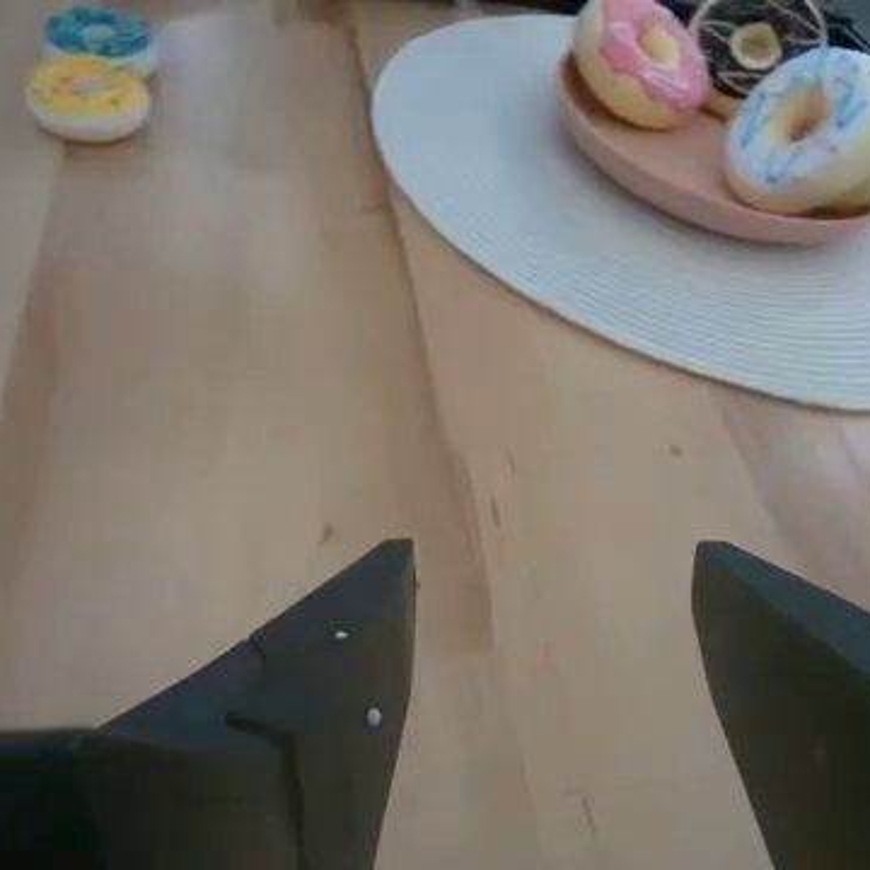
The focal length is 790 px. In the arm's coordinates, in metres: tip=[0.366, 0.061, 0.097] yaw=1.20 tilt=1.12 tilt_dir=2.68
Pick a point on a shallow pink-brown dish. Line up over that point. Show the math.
Shallow pink-brown dish: pixel (660, 165)
Going straight down, the gripper lands at: (447, 826)
Error right in the image: about 0.094 m
Error up in the image: about 0.319 m
Image right, in the arm's axes = (cos(yaw), sin(yaw)) = (cos(1.20), sin(1.20)) = (0.362, 0.932)
Image up, in the arm's axes = (-sin(yaw), cos(yaw)) = (-0.932, 0.362)
Move = error right * image right + error up * image up = 0.094 * (0.362, 0.932) + 0.319 * (-0.932, 0.362) = (-0.263, 0.203) m
Goal = tip + move = (0.366, 0.061) + (-0.263, 0.203) = (0.103, 0.264) m
Distance to move = sqrt((-0.263)^2 + 0.203^2) = 0.332 m
Lined up to begin with (within 0.02 m)? 0.332 >= 0.02, so no
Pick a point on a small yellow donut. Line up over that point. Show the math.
Small yellow donut: pixel (88, 95)
Going straight down, the gripper lands at: (447, 826)
Error right in the image: about -0.169 m
Error up in the image: about 0.269 m
Image right, in the arm's axes = (cos(yaw), sin(yaw)) = (cos(1.20), sin(1.20)) = (0.362, 0.932)
Image up, in the arm's axes = (-sin(yaw), cos(yaw)) = (-0.932, 0.362)
Move = error right * image right + error up * image up = -0.169 * (0.362, 0.932) + 0.269 * (-0.932, 0.362) = (-0.312, -0.060) m
Goal = tip + move = (0.366, 0.061) + (-0.312, -0.060) = (0.054, 0.001) m
Distance to move = sqrt((-0.312)^2 + (-0.060)^2) = 0.318 m
Lined up to begin with (within 0.02 m)? 0.318 >= 0.02, so no
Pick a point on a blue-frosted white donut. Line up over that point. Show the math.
Blue-frosted white donut: pixel (813, 129)
Going straight down, the gripper lands at: (447, 826)
Error right in the image: about 0.154 m
Error up in the image: about 0.303 m
Image right, in the arm's axes = (cos(yaw), sin(yaw)) = (cos(1.20), sin(1.20)) = (0.362, 0.932)
Image up, in the arm's axes = (-sin(yaw), cos(yaw)) = (-0.932, 0.362)
Move = error right * image right + error up * image up = 0.154 * (0.362, 0.932) + 0.303 * (-0.932, 0.362) = (-0.227, 0.253) m
Goal = tip + move = (0.366, 0.061) + (-0.227, 0.253) = (0.139, 0.314) m
Distance to move = sqrt((-0.227)^2 + 0.253^2) = 0.340 m
Lined up to begin with (within 0.02 m)? 0.340 >= 0.02, so no
